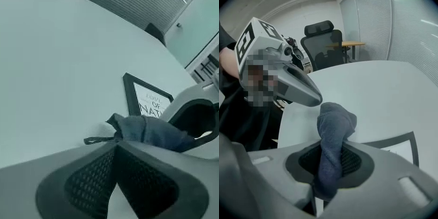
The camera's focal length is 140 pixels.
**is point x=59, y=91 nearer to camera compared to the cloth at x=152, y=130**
No.

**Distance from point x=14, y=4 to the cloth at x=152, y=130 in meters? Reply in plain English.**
That's roughly 0.377 m.

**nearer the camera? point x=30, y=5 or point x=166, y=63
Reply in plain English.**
Point x=30, y=5, by the look of it.

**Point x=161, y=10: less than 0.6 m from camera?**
No.

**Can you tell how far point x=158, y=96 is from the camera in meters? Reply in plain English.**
Close to 0.325 m.

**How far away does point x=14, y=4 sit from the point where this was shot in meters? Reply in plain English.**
Roughly 0.233 m from the viewpoint.

